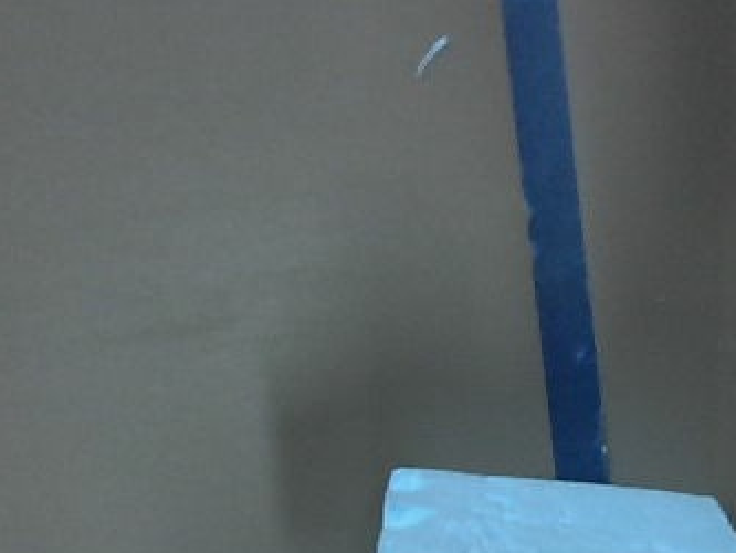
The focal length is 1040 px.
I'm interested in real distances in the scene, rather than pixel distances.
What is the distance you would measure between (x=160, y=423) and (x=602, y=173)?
0.099m

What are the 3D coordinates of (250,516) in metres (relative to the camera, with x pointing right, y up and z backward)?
(-0.024, -0.049, -0.211)

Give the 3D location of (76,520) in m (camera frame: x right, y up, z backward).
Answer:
(-0.059, -0.050, -0.215)

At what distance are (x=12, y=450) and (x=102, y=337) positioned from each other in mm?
30

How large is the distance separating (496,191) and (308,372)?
51 mm

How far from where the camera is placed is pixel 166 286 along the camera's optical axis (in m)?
0.206

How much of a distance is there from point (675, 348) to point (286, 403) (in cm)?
7.7

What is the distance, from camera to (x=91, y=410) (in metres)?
0.211

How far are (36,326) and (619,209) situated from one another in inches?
4.53

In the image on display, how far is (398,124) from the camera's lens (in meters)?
0.195

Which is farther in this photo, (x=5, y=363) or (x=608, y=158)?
(x=5, y=363)

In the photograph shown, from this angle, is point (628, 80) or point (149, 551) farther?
point (149, 551)

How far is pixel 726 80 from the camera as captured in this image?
0.613ft

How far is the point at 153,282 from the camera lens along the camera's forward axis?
0.206 m

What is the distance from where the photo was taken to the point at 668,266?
0.193m

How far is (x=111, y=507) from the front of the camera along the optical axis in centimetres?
21.4

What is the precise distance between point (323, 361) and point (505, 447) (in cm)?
4.0

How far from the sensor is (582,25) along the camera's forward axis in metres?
0.188

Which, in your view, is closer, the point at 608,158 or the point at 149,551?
the point at 608,158

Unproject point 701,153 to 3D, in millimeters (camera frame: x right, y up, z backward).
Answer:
(62, 23, -189)

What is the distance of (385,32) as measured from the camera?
193mm
